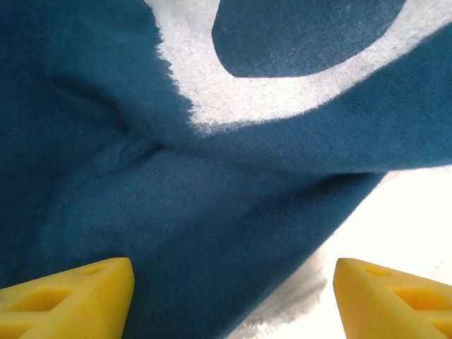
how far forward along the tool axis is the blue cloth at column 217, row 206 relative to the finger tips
0.7 in.
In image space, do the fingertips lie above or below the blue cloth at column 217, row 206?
Below.
